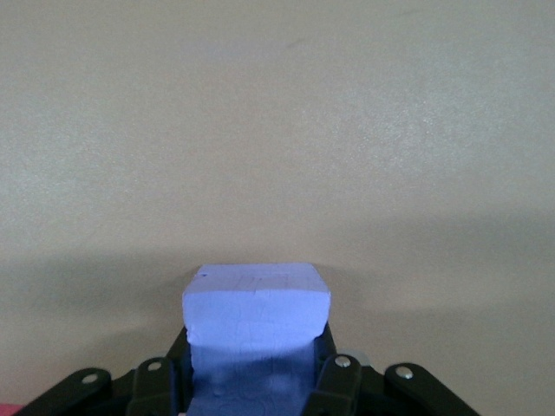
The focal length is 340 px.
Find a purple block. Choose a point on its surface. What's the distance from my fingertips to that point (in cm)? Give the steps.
Where the fingertips would meet: at (257, 331), depth ≈ 16.4 cm
Purple block: at (255, 316), depth ≈ 13.5 cm
Forward = object depth - fingertip depth = 13.5 - 16.4 = -2.9 cm
Right of the fingertips ≈ 0.1 cm
Down from the fingertips ≈ -1.6 cm
Straight-line distance = √(forward² + right² + down²) = √((-2.9)² + 0.1² + (-1.6)²) = 3.3 cm
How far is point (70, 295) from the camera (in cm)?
18.9
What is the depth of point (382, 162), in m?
0.191
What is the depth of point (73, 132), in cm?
18.7
